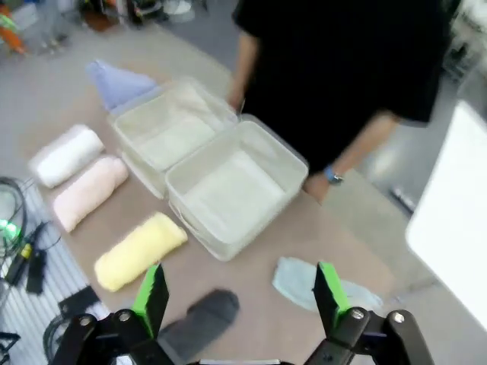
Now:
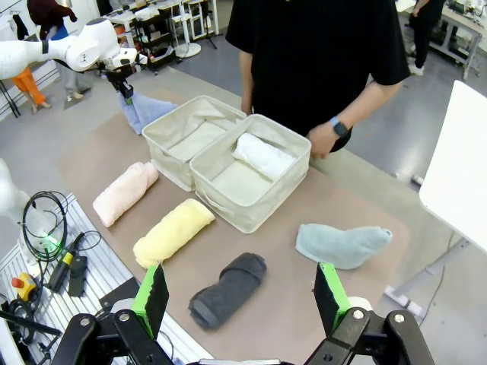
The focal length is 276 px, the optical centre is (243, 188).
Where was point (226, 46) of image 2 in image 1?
[221, 12]
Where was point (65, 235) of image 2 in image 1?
[25, 223]
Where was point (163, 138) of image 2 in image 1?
[138, 130]
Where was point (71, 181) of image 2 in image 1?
[32, 165]
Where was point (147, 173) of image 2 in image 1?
[115, 173]
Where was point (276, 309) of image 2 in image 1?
[245, 347]
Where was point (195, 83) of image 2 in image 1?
[182, 49]
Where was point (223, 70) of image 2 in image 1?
[213, 39]
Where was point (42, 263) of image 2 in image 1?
[0, 252]
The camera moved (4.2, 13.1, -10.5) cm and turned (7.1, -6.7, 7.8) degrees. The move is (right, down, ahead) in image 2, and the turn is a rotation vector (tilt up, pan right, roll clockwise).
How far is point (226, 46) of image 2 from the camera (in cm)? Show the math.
In image 1: (221, 12)
Lens distortion: too large to triangulate
Depth by eye ≈ 330.9 cm
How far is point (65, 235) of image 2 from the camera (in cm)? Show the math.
In image 1: (25, 223)
Lens distortion: too large to triangulate
Depth by eye ≈ 88.4 cm
